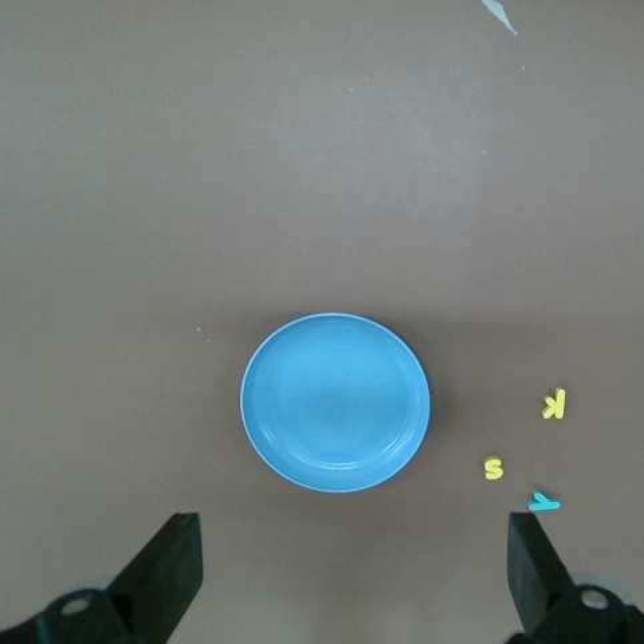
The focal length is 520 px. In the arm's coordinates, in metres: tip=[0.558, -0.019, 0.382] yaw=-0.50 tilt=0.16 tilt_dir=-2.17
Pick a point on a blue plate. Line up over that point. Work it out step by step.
Blue plate: pixel (336, 392)
Where the gripper would land: (384, 297)
Error right in the image ~ -0.054 m
Error up in the image ~ -0.102 m
Image right, in the arm's axes = (cos(yaw), sin(yaw)) = (cos(-0.50), sin(-0.50)) = (0.878, -0.479)
Image up, in the arm's axes = (-sin(yaw), cos(yaw)) = (0.479, 0.878)
Move = error right * image right + error up * image up = -0.054 * (0.878, -0.479) + (-0.102) * (0.479, 0.878) = (-0.096, -0.064) m
Target = tip + move = (0.558, -0.019) + (-0.096, -0.064) = (0.462, -0.083) m
Length of the move = sqrt((-0.096)**2 + (-0.064)**2) = 0.115 m
Lined up to begin with (within 0.02 m)? 0.115 >= 0.02, so no
